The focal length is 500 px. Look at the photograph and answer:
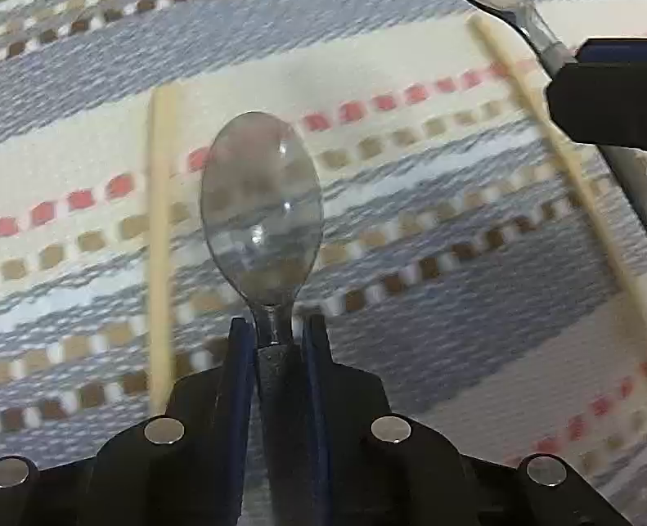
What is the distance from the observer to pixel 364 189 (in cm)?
15.4

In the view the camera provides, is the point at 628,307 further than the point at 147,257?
Yes

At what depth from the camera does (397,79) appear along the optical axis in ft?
0.553

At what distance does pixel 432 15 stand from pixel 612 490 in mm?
192

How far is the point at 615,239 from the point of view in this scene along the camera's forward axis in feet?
0.548

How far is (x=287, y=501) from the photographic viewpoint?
0.125 metres

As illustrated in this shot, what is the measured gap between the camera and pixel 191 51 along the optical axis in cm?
15.8

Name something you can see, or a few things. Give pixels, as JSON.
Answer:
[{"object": "dark clear plastic spoon", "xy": [262, 208]}]

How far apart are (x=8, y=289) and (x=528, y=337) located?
0.525 feet

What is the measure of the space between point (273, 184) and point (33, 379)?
9.0 centimetres

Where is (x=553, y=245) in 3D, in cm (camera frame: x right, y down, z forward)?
(8.0, -0.4, 16.1)

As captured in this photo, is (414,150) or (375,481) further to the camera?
(414,150)

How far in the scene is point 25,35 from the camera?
0.149 metres

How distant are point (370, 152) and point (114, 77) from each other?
0.295 ft

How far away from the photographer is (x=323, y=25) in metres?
0.170

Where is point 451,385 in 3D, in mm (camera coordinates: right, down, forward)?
(38, 36, 142)

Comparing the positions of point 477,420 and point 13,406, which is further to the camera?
point 477,420

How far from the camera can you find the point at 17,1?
15.3 cm
